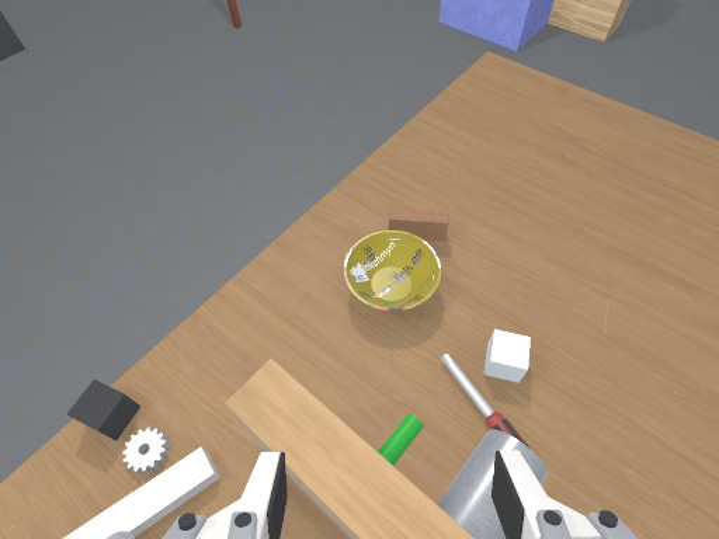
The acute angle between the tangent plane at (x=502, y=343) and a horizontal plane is 0°.
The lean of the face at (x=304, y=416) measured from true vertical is 90°.
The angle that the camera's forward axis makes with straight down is 34°.
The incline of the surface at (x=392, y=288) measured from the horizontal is 0°.
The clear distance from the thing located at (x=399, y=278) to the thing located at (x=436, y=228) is 1.6 cm.
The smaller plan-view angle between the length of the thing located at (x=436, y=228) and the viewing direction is 81°.
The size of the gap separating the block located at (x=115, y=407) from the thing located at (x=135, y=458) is 1.5 cm.
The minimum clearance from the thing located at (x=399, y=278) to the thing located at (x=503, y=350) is 7.0 cm.
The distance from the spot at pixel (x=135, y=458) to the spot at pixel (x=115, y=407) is 4.9 cm.
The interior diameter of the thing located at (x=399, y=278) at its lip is 9.9 cm.
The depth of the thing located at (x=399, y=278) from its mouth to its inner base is 3.1 cm.
